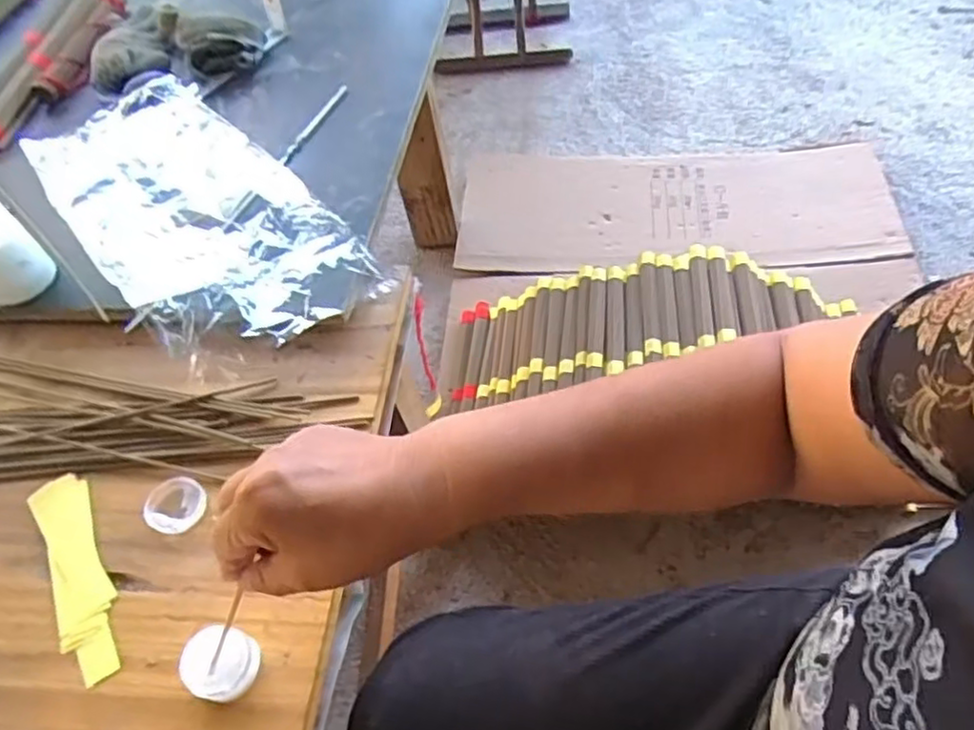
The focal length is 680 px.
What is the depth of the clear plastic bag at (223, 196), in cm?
59.7
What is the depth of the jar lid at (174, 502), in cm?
44.7
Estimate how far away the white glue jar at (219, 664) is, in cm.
38.1
